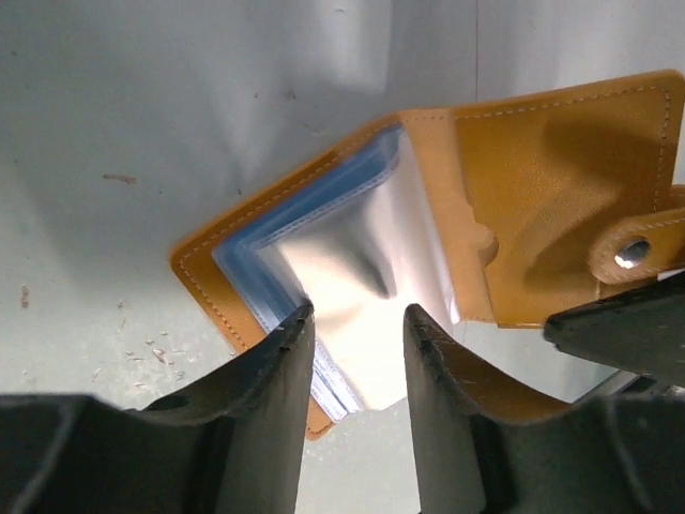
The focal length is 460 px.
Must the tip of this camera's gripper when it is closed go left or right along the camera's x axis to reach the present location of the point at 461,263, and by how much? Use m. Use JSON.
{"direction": "right", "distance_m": 0.042}

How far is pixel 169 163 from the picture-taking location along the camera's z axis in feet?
0.391

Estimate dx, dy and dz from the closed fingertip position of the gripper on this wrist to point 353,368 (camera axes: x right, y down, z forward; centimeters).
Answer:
(0.0, 2.2, 2.3)

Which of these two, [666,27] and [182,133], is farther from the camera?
[666,27]

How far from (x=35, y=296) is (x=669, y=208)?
17.4 centimetres

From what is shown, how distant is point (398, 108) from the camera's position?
14.8 cm

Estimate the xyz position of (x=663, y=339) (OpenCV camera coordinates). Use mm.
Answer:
(101, 26, 140)

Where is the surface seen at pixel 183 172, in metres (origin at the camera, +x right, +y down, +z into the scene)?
(-0.041, -0.022, 0.122)

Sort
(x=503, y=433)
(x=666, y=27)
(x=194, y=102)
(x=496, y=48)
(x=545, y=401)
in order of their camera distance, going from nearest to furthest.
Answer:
(x=503, y=433) → (x=545, y=401) → (x=194, y=102) → (x=496, y=48) → (x=666, y=27)

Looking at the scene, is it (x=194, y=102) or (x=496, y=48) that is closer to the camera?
(x=194, y=102)

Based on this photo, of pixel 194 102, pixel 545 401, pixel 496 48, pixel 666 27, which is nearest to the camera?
pixel 545 401

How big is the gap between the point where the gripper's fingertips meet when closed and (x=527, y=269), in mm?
63

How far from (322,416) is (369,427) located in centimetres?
3.9

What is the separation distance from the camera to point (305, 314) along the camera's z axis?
0.456ft

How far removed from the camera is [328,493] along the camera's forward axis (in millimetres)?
217

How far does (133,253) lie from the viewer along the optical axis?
0.124 m

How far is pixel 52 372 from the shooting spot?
0.126m

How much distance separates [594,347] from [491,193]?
0.215 ft

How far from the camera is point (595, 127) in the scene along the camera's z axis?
122mm

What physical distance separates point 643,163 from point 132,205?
13.8 centimetres

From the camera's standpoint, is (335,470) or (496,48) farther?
(335,470)

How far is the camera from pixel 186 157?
121 millimetres

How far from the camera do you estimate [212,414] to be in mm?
65

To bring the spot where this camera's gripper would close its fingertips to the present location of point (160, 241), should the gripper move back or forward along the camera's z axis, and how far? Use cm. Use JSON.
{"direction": "back", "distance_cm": 2.3}

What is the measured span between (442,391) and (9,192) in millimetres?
102

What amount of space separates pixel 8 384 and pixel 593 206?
0.171 metres

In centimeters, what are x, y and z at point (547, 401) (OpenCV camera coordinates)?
(3.4, 2.4, 7.4)
